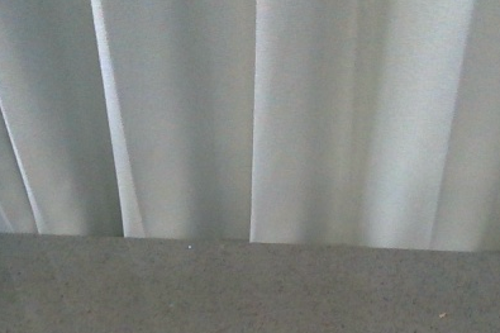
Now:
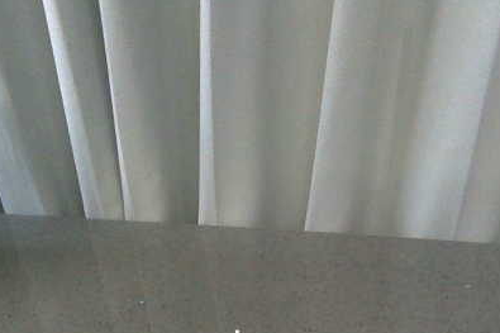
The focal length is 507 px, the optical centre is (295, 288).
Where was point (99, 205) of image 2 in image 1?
[4, 216]
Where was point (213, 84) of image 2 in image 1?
[114, 66]
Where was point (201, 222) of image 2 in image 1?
[127, 234]
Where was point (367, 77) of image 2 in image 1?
[310, 52]
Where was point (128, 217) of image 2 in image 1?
[40, 229]
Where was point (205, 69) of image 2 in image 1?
[102, 46]
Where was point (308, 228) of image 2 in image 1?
[254, 238]
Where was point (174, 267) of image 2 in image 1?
[82, 297]
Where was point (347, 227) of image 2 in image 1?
[301, 235]
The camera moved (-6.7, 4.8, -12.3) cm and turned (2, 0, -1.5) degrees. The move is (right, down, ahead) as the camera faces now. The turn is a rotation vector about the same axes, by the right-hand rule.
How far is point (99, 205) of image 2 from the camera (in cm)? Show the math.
Match in image 1: (4, 216)
Lens distortion: small
With the camera's turn undone = (4, 216) rotated by (-2, 0, 1.5) degrees = (7, 226)
Disparity in x = 7 − 99 = -92 px
Pixels from centre = 7 − 295 = -288 px
Depth = (focal length × move right − pixels from centre × move ahead) / disparity = (507 × (-6.7) − (-288) × (-12.3)) / (-92) = (-3396.9 − 3542.4) / (-92) = -6939.3 / (-92) = 75.4 cm
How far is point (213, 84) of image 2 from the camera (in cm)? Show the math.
Match in image 1: (114, 66)
Lens distortion: small
With the camera's turn undone = (114, 66) rotated by (-2, 0, 1.5) degrees = (122, 82)
Disparity in x = 122 − 213 = -91 px
Pixels from centre = 122 − 295 = -173 px
Depth = (focal length × move right − pixels from centre × move ahead) / disparity = (507 × (-6.7) − (-173) × (-12.3)) / (-91) = (-3396.9 − 2127.9) / (-91) = -5524.8 / (-91) = 60.7 cm
